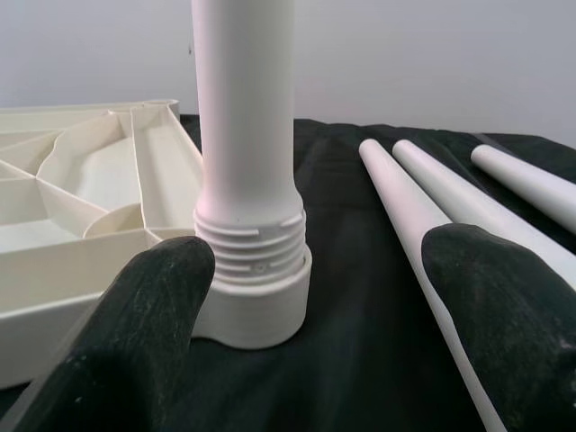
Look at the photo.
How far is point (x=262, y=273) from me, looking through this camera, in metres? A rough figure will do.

It's about 0.15 metres away.

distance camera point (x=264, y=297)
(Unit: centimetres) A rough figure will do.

I'd say 15 centimetres.

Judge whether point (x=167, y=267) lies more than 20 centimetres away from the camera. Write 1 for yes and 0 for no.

0

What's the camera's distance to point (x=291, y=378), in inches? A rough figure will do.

I'd say 6 inches.

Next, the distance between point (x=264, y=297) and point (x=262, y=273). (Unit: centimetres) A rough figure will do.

Around 1 centimetre, point to point.

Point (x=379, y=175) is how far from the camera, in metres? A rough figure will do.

Point (x=379, y=175) sits about 0.32 metres away.

